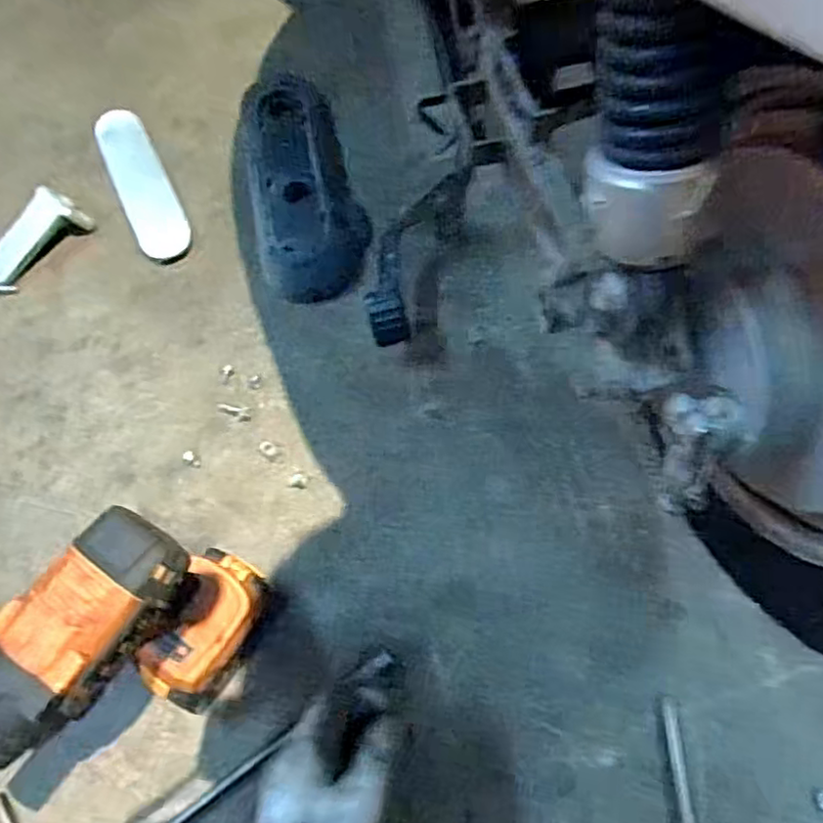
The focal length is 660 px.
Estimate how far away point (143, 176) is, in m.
0.717
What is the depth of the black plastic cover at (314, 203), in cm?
70.2
